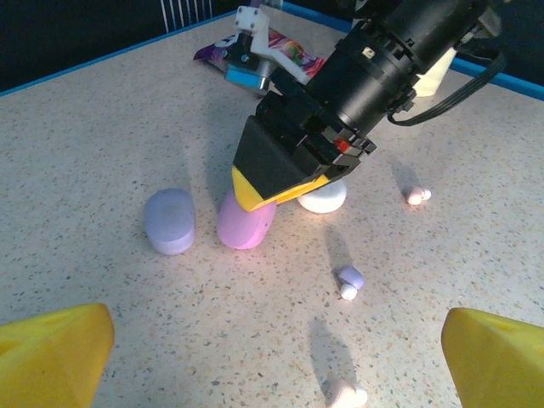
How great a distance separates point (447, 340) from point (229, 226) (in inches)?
7.82

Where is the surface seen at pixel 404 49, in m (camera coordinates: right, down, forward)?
(0.080, -0.093, 0.198)

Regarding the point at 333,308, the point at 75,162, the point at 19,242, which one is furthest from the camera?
the point at 75,162

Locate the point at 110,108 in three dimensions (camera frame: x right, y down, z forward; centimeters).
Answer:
(-20.4, -12.0, 41.5)

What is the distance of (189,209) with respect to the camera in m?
0.28

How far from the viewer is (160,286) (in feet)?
0.85

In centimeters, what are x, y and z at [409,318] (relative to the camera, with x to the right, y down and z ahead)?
(10.5, 8.8, 25.1)

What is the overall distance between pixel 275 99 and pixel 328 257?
140 millimetres

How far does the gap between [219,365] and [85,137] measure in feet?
0.98

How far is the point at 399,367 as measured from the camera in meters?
0.23

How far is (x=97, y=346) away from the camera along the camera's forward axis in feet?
0.28

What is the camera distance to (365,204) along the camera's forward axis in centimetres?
32.9

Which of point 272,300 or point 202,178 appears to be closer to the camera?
point 272,300

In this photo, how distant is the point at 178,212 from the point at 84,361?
0.654 feet

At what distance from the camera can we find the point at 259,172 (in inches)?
8.94

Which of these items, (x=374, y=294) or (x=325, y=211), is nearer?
(x=374, y=294)

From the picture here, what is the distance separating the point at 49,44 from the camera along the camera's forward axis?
0.47 m

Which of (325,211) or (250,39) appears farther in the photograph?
(325,211)

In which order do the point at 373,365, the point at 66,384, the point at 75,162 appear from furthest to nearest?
the point at 75,162 > the point at 373,365 > the point at 66,384

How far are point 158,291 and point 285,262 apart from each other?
0.339ft

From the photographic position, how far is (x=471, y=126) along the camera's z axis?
17.04 inches

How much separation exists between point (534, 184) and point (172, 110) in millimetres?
431

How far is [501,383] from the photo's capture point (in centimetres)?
7.1
